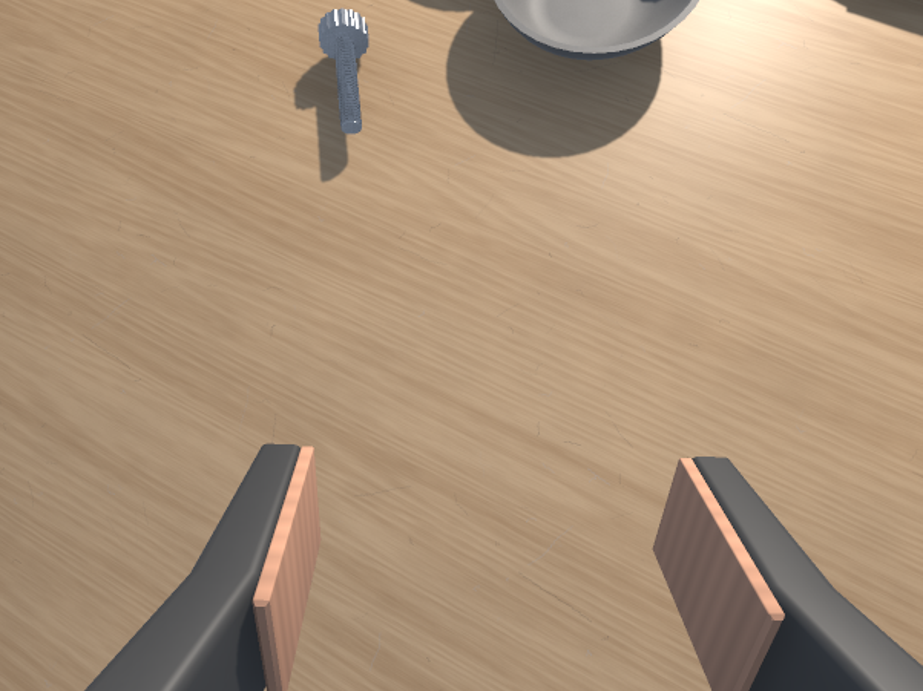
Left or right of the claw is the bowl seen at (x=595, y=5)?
right
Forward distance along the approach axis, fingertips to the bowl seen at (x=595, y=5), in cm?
26.2 cm
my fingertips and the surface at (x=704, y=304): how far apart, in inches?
7.6 in
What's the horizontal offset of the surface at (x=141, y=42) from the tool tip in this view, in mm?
164 mm to the left
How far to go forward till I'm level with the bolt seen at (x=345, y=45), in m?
0.247 m
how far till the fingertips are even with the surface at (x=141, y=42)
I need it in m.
0.285 m
